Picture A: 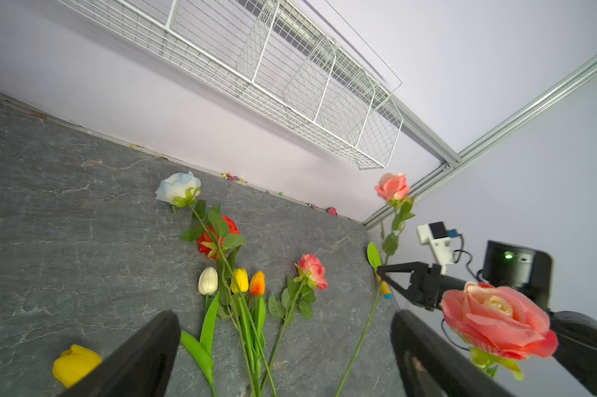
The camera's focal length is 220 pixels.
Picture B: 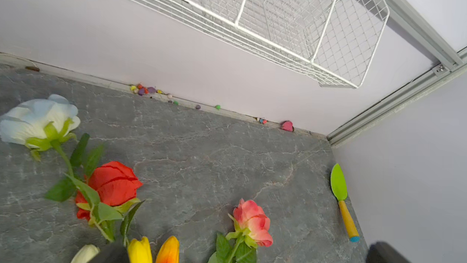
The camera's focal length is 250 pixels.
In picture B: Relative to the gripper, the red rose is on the left.
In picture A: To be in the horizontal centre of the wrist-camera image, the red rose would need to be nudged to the right.
